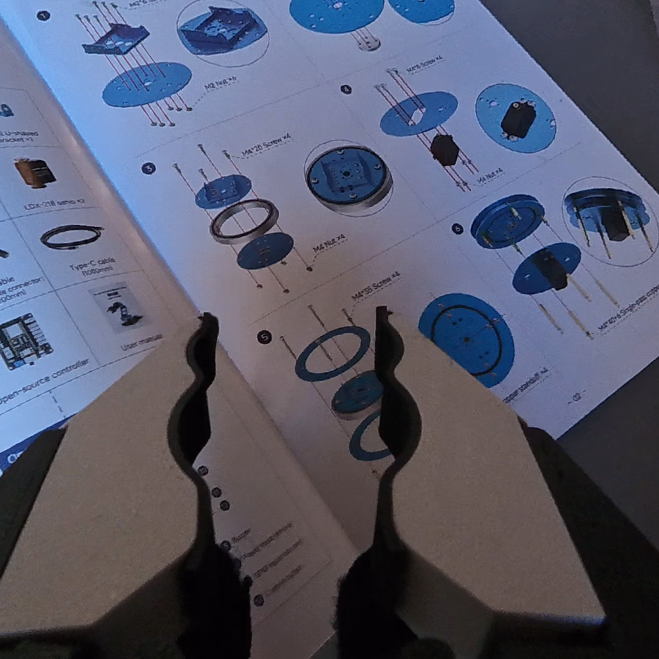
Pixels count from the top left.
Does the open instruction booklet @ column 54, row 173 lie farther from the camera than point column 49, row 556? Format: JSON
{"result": true}

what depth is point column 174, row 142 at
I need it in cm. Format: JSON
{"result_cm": 21.1}

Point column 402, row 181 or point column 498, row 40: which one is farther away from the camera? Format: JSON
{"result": "point column 498, row 40"}

